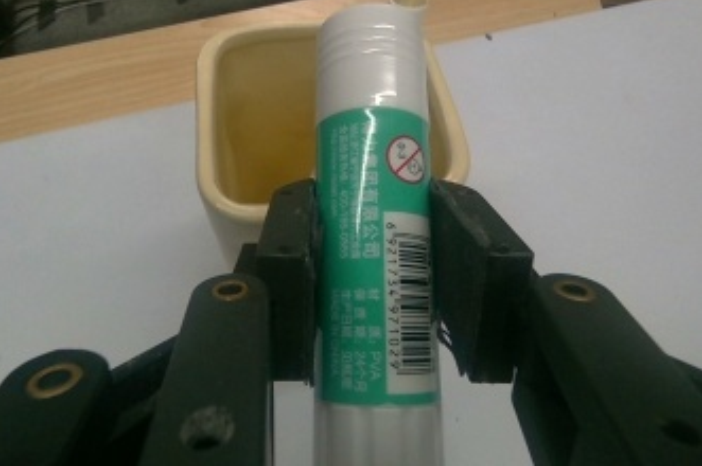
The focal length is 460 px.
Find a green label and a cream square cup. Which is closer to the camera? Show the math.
Green label: at (376, 316), depth ~ 8.8 cm
Cream square cup: at (257, 58), depth ~ 17.4 cm
Compare the depths: 8.8 < 17.4
Answer: green label
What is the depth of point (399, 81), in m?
0.103
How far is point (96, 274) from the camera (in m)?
0.235
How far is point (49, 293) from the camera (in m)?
0.230
